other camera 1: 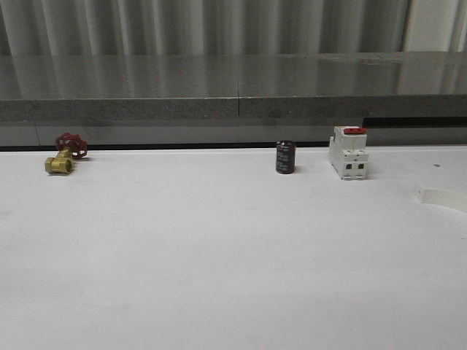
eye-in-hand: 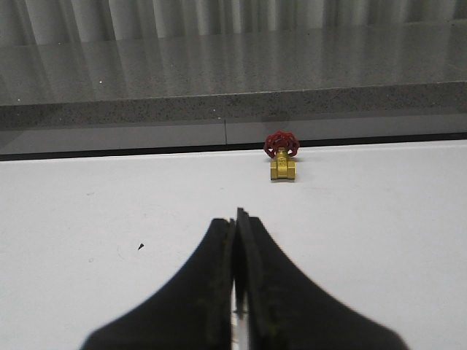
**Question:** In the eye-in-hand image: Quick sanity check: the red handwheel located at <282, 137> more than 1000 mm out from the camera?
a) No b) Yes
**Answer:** a

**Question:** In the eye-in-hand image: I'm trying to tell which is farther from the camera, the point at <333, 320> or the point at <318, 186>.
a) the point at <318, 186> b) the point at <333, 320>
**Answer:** a

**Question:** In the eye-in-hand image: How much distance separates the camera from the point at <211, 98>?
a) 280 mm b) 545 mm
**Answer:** b

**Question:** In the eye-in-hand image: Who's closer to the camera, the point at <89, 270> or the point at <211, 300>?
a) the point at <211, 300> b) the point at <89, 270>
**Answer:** a

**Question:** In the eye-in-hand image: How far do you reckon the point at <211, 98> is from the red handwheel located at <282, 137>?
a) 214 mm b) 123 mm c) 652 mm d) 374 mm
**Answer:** b

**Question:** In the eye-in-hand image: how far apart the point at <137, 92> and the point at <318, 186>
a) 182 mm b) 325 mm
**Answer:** b

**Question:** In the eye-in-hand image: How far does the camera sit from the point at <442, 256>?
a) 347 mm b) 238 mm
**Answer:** a

